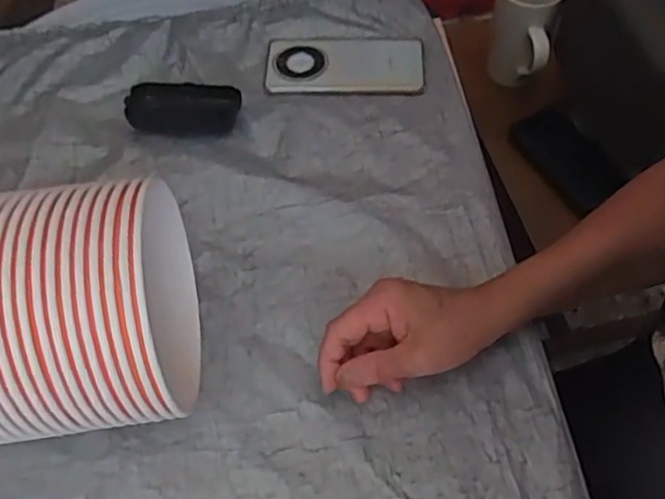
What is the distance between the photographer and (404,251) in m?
0.566

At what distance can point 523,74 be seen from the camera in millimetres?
883

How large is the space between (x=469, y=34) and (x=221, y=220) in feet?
1.707

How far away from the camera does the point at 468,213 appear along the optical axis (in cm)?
58.2

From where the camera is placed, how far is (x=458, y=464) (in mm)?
468

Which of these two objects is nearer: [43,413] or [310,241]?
[43,413]

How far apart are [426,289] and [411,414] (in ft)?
0.308

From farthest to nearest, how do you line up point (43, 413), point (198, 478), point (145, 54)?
point (145, 54) > point (198, 478) > point (43, 413)

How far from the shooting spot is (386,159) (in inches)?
24.51

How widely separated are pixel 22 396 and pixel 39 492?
0.293 ft

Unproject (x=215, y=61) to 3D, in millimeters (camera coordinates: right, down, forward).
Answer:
(-123, -197, 687)

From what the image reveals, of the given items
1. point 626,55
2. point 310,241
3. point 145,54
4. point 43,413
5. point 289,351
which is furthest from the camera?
point 626,55

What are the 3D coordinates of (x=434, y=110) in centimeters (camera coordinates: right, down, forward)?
(10.2, -13.8, 65.4)

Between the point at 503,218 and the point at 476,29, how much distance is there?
0.439 meters

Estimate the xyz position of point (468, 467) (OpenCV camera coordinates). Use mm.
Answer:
(97, 154, 467)

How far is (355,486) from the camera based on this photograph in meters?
0.459

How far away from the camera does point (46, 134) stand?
0.632 m

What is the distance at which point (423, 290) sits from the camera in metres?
0.475

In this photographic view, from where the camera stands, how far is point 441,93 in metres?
0.668

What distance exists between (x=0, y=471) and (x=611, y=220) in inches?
18.77

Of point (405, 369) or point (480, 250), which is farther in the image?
point (480, 250)

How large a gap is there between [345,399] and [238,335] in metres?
0.101

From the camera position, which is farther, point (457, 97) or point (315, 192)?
point (457, 97)
